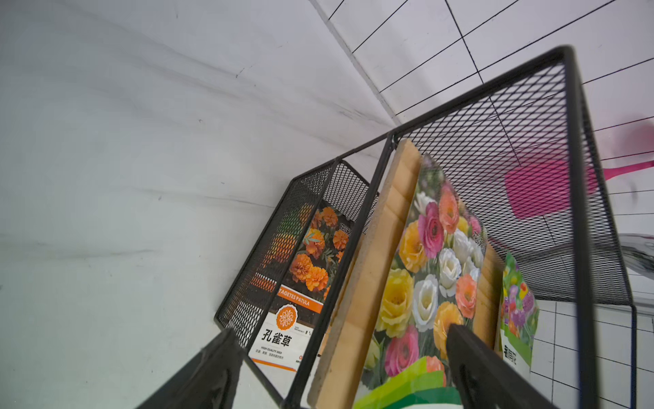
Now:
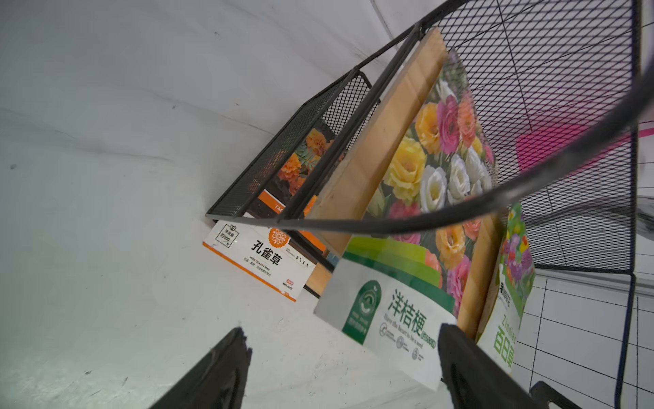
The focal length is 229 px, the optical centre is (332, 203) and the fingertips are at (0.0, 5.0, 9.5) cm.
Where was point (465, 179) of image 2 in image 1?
[455, 264]
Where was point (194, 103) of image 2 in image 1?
[182, 191]
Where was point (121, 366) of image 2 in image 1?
out of view
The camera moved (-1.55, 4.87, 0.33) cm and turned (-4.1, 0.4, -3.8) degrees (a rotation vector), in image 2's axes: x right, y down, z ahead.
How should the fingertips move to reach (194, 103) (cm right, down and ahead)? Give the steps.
Match in image 1: (182, 191)
Lens distortion: small, but non-square pixels can throw off triangulation
Depth ≈ 20.4 cm
Right of the camera ≈ -12.3 cm
Down from the camera ≈ -8.4 cm
Offset = (right, down, depth) − fingertips = (-12.3, -8.4, 20.4) − (0.0, 5.0, 9.5) = (-12.3, -13.4, 10.9) cm
Would closing now pinch that exact spot? no
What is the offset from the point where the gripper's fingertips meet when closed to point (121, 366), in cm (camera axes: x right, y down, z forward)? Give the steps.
Match in image 1: out of view, so can't triangulate
Depth ≈ 17.8 cm
Right of the camera ≈ -16.5 cm
Down from the camera ≈ 11.8 cm
Offset = (right, down, depth) − fingertips = (-16.5, 11.8, 17.8) − (0.0, 5.0, 9.5) = (-16.5, 6.8, 8.3) cm
Would closing now pinch that exact spot? no
